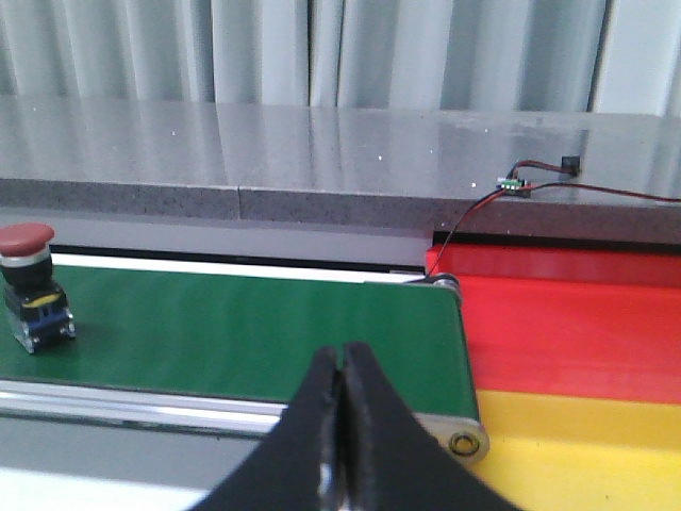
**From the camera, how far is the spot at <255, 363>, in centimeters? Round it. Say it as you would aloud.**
Thirty-three centimetres.

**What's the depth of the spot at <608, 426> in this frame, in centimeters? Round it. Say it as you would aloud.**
Thirty-six centimetres.

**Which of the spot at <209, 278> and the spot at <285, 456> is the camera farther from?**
The spot at <209, 278>.

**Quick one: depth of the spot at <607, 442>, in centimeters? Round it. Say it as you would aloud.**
Thirty-six centimetres.

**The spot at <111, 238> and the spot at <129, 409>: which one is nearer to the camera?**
The spot at <129, 409>.

